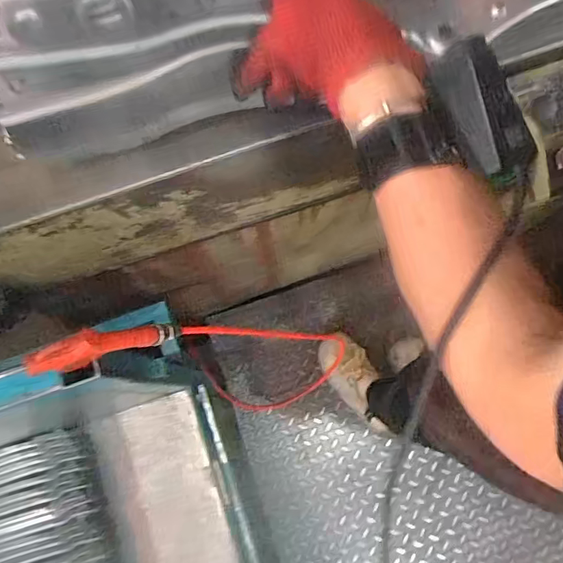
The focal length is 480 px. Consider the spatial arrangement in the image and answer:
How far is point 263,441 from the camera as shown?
3.720 ft

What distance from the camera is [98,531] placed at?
2.483ft

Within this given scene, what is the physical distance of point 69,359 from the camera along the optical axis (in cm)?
44.5

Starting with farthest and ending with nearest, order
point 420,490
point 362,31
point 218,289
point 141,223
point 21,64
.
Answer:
point 420,490, point 218,289, point 141,223, point 21,64, point 362,31

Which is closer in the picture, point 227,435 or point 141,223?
point 141,223

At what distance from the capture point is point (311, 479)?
1109 mm

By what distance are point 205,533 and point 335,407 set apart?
0.45 metres

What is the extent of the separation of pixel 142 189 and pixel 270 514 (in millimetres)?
879

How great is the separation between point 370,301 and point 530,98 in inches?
30.06

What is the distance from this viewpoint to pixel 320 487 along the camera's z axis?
1102 millimetres

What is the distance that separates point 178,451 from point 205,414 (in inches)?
3.01

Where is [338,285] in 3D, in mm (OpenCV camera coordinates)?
(146, 10, 1233)

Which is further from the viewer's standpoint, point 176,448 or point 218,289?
point 218,289

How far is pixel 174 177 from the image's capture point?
0.48m

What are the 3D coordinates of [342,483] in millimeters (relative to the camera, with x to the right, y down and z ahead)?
(138, 462, 1098)

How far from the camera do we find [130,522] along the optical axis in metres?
0.79

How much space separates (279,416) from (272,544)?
278 millimetres

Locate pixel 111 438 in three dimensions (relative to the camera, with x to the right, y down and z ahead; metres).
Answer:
(-0.287, 0.265, 0.817)

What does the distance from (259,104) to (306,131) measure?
5.3 cm

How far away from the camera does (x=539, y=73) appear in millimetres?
503

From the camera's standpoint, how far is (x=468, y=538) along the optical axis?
1.08m

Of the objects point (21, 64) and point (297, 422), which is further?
point (297, 422)

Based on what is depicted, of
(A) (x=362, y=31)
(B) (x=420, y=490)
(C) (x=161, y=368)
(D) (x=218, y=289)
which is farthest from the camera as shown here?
(B) (x=420, y=490)
